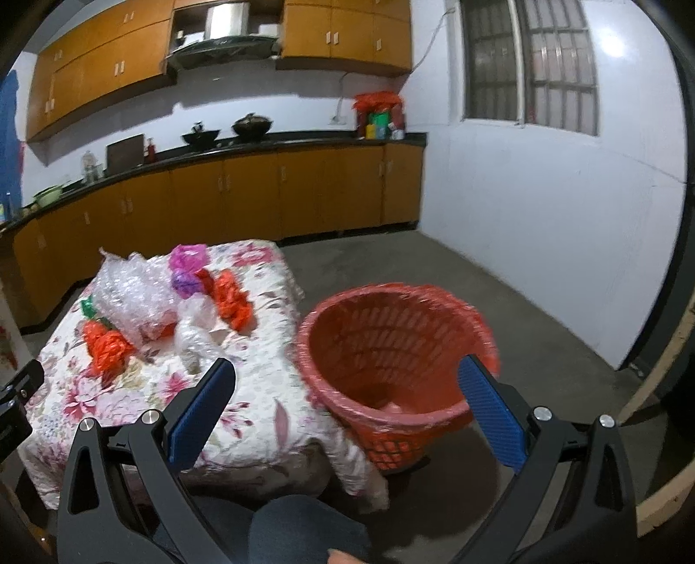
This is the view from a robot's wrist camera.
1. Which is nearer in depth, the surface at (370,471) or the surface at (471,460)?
the surface at (370,471)
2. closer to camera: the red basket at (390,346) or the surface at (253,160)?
the red basket at (390,346)
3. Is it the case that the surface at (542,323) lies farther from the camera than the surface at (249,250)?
yep
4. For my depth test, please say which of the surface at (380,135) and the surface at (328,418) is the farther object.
the surface at (380,135)
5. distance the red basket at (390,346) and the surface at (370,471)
10.3 inches
